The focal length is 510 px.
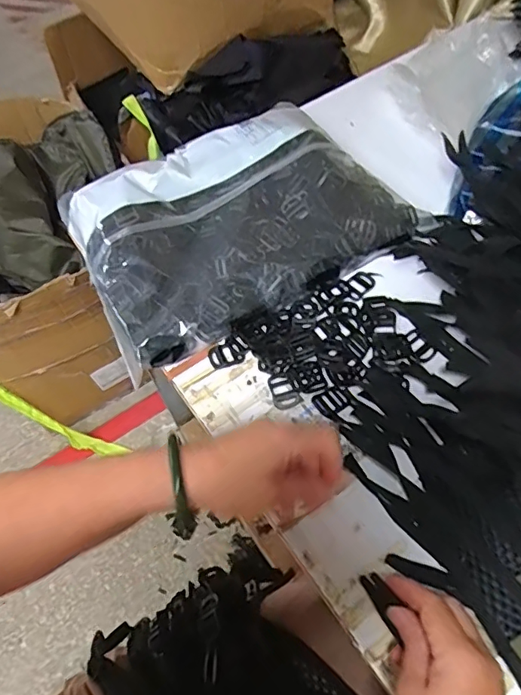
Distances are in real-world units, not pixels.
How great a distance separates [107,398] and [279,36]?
0.890 metres

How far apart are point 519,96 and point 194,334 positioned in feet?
1.499

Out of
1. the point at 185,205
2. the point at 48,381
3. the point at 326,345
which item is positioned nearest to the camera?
the point at 326,345

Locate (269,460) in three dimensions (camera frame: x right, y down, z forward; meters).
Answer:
(0.006, 0.078, 0.353)

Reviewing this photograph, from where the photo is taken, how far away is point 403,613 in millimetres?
360

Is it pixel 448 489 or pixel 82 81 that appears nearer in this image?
pixel 448 489

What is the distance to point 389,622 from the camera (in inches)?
14.35

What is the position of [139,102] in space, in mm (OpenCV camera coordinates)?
(-231, -469, 977)

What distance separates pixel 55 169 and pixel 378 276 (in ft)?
2.718

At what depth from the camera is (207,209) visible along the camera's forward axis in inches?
22.91

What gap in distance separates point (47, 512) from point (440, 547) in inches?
12.08

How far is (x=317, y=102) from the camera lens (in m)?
0.741

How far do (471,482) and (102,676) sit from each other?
360mm

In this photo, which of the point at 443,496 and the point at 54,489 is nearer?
the point at 54,489

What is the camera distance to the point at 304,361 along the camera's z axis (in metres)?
0.516

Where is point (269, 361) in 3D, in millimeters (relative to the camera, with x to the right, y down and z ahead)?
(9, 14, 511)

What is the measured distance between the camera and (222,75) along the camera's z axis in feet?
2.877

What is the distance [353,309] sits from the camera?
0.551 meters

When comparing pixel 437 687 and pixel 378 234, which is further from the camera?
pixel 378 234

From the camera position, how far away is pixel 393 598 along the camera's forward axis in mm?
372

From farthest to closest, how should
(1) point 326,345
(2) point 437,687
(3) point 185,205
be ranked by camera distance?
(3) point 185,205 > (1) point 326,345 > (2) point 437,687

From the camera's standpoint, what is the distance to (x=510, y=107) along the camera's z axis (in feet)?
1.919

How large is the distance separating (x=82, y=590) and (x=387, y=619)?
91.9cm
